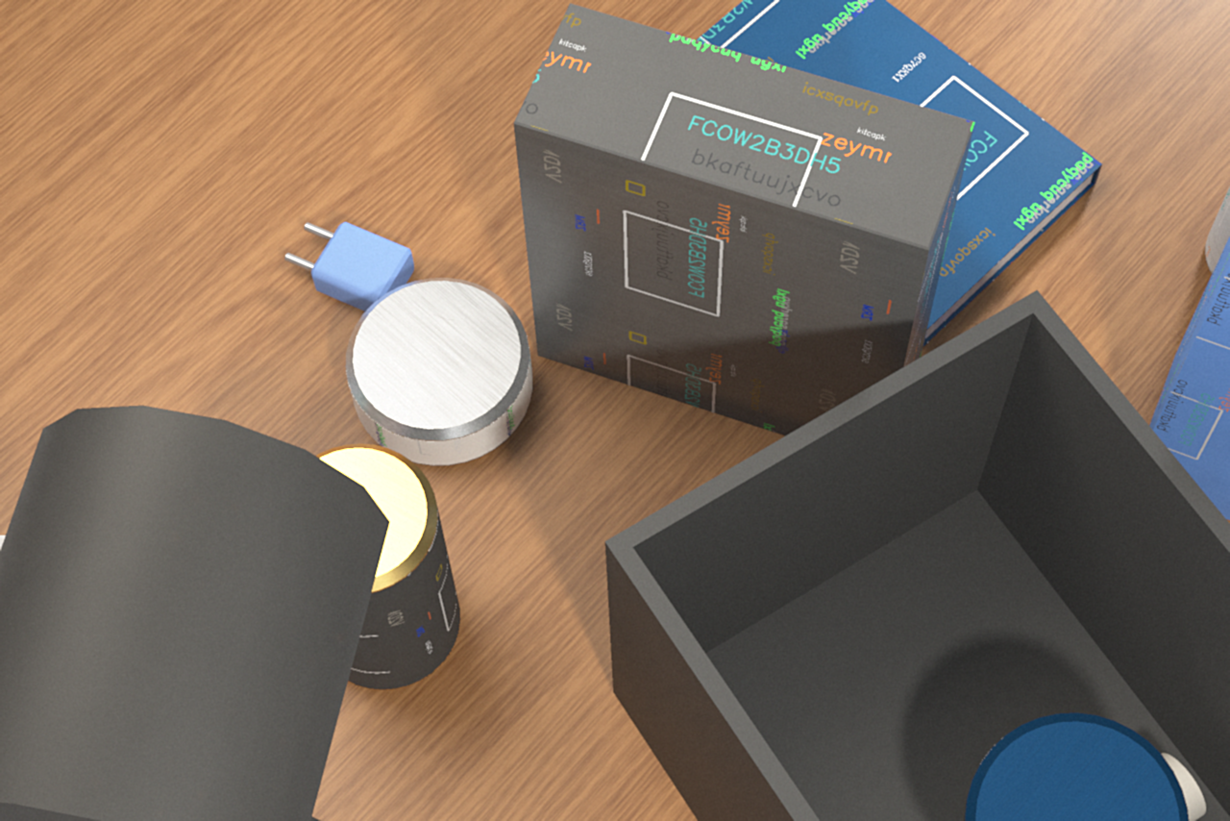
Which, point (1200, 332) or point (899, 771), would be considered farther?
point (899, 771)

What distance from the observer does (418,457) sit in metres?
1.000

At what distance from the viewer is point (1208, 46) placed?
110.9 cm

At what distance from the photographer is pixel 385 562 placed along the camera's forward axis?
0.858 m

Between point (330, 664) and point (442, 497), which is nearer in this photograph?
point (330, 664)

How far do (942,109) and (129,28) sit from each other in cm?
42.0

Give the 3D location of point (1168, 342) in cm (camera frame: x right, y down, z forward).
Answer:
(26.3, -3.2, 103.4)

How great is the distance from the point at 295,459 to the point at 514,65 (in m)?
0.662

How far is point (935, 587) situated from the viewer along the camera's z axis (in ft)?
3.204

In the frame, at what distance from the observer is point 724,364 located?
974mm

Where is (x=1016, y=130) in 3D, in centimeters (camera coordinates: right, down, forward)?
(19.7, -13.8, 106.7)

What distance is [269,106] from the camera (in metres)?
1.103

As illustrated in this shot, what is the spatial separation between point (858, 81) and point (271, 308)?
31.1cm

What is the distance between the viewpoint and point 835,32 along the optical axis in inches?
43.12

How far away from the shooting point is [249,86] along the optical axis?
1.109 meters

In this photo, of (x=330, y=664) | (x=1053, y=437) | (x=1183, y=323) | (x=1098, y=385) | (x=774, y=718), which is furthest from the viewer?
(x=1183, y=323)

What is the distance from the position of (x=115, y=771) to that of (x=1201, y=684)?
1.845 ft
